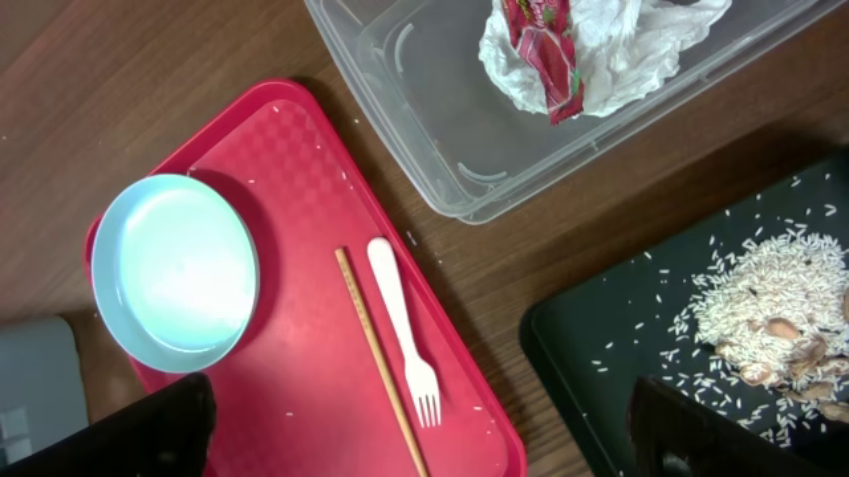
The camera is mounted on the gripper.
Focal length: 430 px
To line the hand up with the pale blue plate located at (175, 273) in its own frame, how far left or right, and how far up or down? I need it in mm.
You'd move 240 millimetres left and 134 millimetres down.
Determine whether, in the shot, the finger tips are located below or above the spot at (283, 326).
In the shot, the finger tips are below the spot at (283, 326).
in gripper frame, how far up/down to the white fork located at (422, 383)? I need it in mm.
It's 188 millimetres down.
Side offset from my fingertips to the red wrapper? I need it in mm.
Maybe 86 millimetres right.
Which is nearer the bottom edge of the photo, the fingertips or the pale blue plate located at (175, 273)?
The fingertips are closer to the bottom edge than the pale blue plate located at (175, 273).
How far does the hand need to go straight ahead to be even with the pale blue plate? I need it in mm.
I'd say 290 millimetres.
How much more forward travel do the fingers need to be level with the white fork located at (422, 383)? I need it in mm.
That'd be 202 millimetres.
